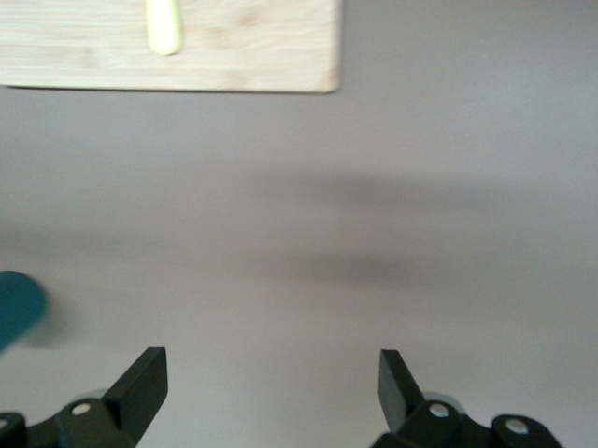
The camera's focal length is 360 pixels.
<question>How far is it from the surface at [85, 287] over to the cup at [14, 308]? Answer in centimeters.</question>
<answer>6.8 cm</answer>
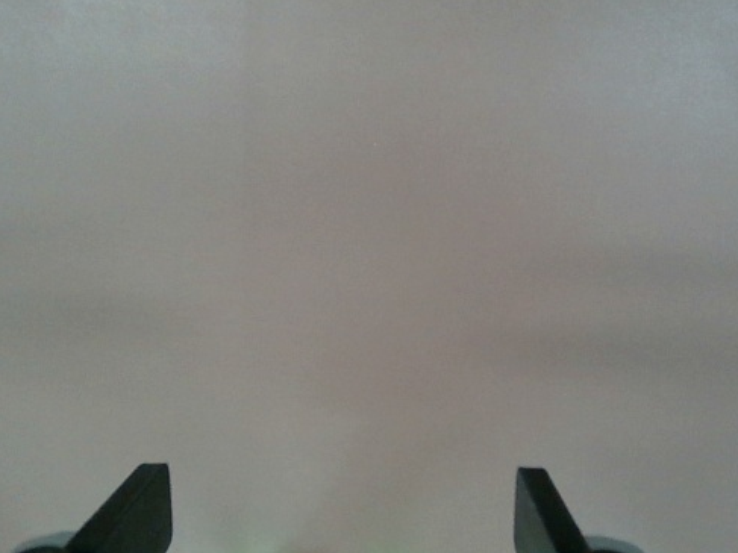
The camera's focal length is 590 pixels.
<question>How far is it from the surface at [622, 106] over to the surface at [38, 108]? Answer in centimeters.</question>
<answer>57.5 cm</answer>
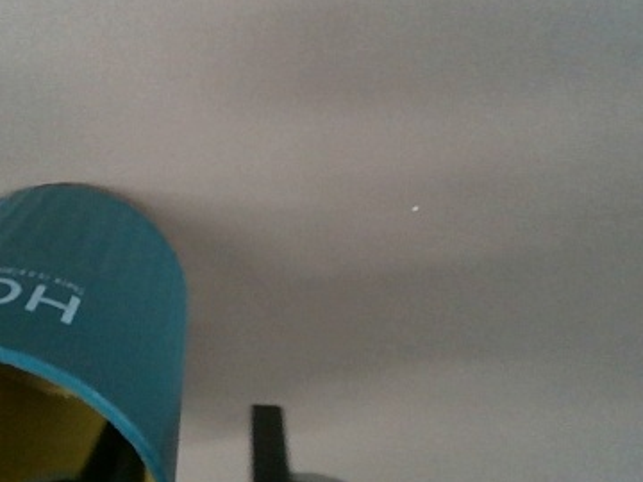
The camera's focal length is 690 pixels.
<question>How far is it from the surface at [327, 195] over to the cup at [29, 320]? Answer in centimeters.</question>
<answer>10.8 cm</answer>
